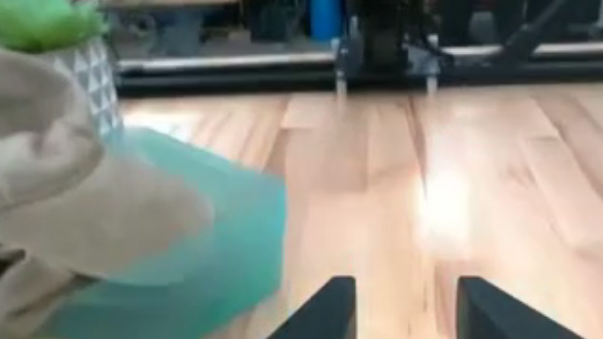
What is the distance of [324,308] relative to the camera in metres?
0.09

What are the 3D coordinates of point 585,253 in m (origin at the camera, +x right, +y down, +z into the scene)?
(0.187, 0.055, 0.382)

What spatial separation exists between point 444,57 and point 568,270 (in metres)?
0.41

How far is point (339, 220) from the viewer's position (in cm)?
45.3

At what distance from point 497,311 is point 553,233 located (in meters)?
0.36

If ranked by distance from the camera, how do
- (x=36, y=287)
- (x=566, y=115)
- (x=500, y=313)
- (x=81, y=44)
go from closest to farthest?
1. (x=500, y=313)
2. (x=36, y=287)
3. (x=81, y=44)
4. (x=566, y=115)

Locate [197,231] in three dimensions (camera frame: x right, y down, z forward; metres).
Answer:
(-0.056, 0.034, 0.336)

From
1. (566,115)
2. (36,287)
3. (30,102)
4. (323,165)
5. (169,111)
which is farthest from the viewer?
(169,111)

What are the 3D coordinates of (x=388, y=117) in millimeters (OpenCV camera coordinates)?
(93, -55, 642)

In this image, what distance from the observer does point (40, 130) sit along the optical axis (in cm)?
32.3

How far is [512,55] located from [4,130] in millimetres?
559

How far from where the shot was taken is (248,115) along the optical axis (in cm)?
68.3

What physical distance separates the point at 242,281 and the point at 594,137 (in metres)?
0.38

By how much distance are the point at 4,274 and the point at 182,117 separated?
443 millimetres

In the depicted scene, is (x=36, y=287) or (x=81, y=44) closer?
(x=36, y=287)

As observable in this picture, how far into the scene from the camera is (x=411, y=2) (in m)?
0.69

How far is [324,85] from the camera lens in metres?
0.74

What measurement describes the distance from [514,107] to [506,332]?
0.60m

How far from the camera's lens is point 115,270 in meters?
0.29

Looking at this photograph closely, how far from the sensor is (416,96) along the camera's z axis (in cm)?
69.4

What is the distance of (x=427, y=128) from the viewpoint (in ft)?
1.99

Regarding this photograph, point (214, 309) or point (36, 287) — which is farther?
point (214, 309)
